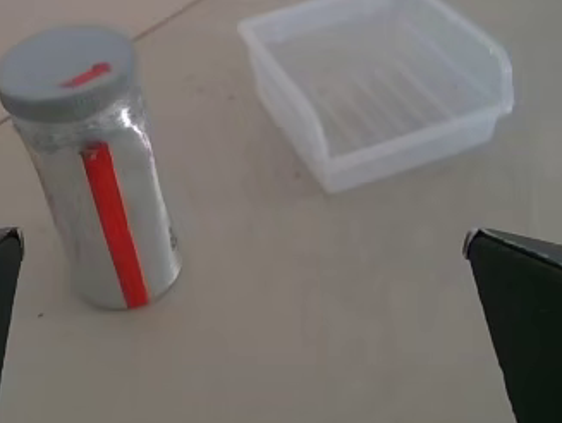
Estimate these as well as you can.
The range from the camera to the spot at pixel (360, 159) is 312 mm.
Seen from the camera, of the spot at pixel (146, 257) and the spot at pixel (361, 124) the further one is the spot at pixel (361, 124).
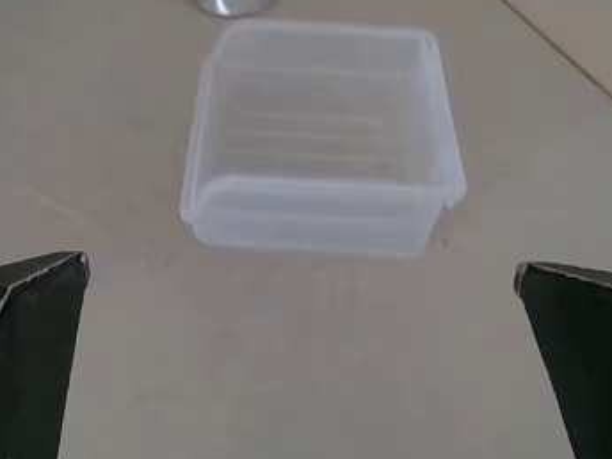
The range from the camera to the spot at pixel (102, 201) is 289 mm.
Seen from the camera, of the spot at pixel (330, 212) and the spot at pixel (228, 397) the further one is the spot at pixel (330, 212).
